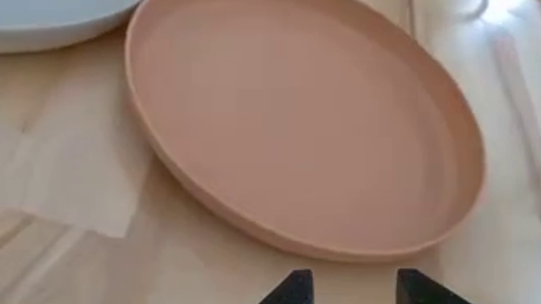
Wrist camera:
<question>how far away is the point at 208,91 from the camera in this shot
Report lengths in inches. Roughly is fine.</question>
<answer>Around 10 inches</answer>
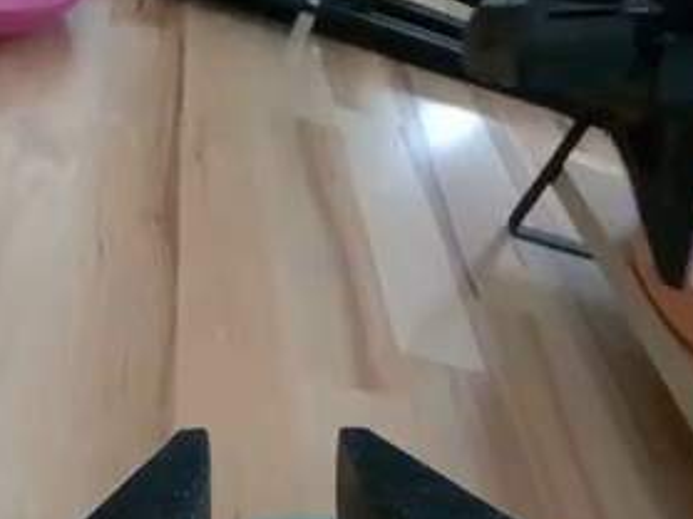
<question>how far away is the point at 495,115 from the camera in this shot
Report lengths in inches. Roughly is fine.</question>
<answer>Around 23 inches</answer>
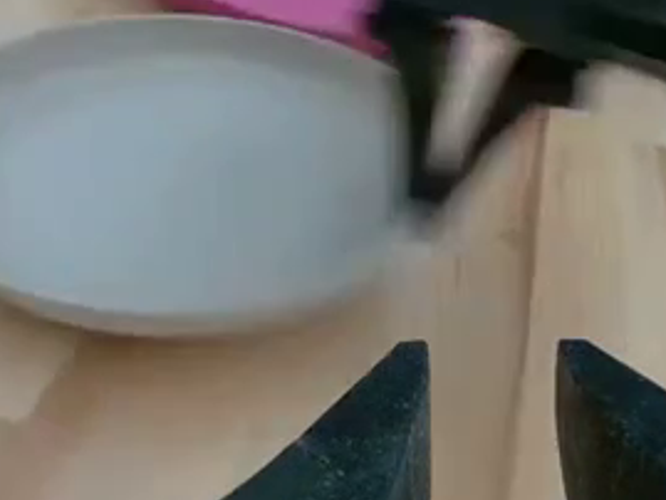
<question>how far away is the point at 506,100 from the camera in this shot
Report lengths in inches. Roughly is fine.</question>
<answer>Around 10 inches</answer>
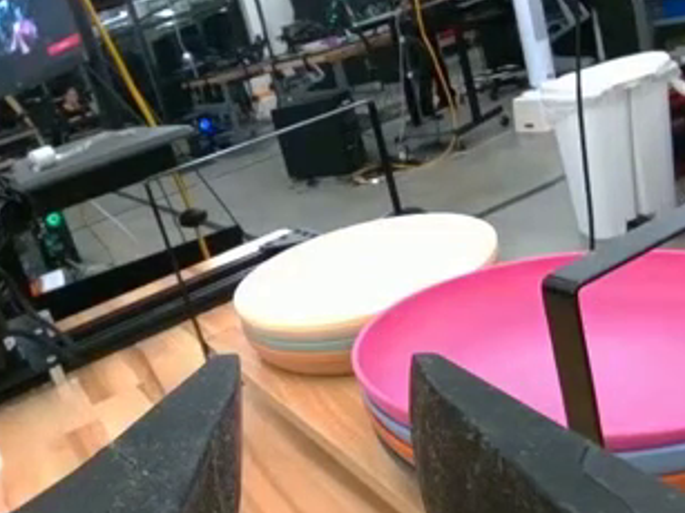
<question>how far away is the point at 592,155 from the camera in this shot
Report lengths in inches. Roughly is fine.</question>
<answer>Around 99 inches</answer>
